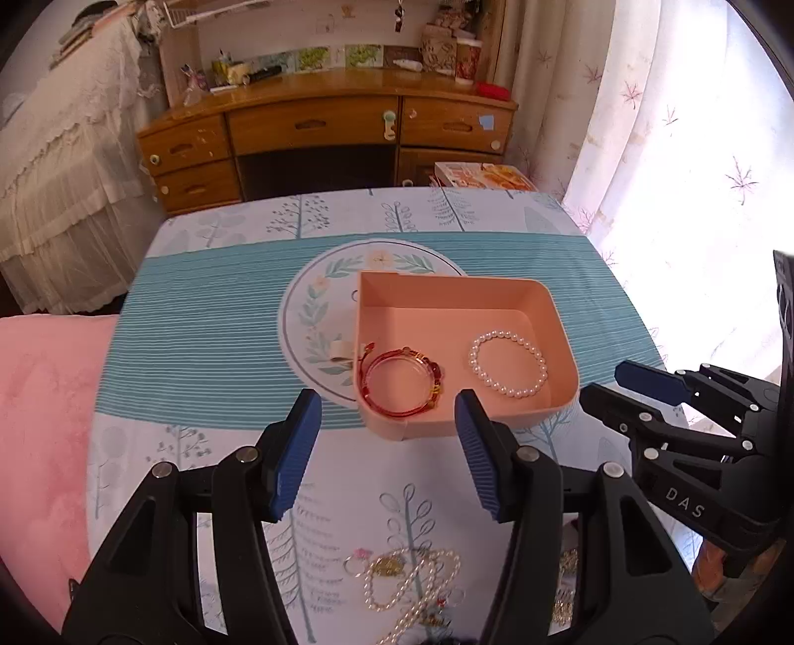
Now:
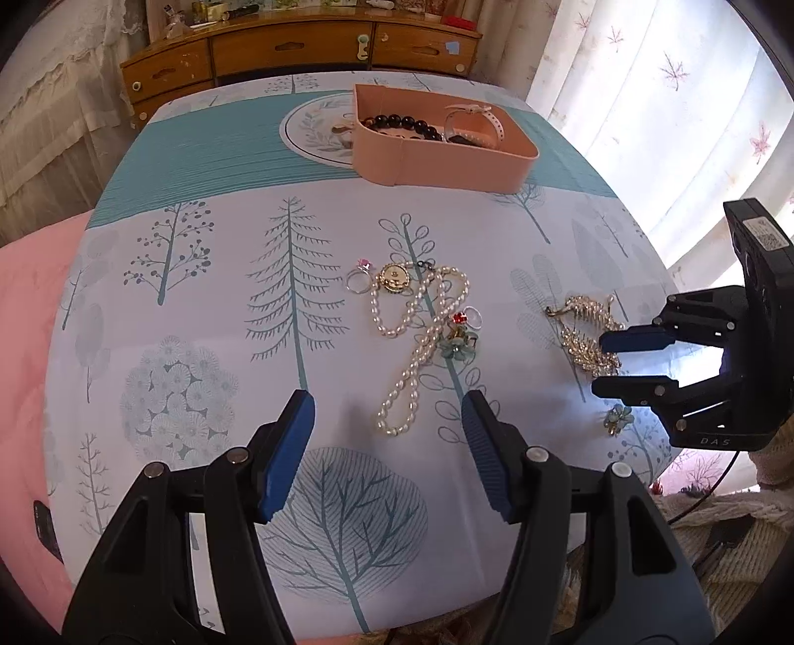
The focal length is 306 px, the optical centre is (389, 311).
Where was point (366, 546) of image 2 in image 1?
out of view
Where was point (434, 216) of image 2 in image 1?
[441, 484]
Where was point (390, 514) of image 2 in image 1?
out of view
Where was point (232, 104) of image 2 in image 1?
[230, 251]
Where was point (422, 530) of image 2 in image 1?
out of view
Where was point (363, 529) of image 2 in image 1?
out of view
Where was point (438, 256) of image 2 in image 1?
[436, 537]
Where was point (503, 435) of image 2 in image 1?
on the gripper
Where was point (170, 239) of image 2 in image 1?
hidden
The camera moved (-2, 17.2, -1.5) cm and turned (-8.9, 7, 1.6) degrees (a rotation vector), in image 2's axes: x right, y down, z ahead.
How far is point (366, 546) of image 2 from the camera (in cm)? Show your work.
Same point in image 1: out of view, so can't triangulate
Depth ≈ 12.2 cm
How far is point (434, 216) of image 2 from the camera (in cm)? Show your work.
Same point in image 1: (441, 484)
Lens distortion: too large to triangulate
Depth ≈ 23.5 cm
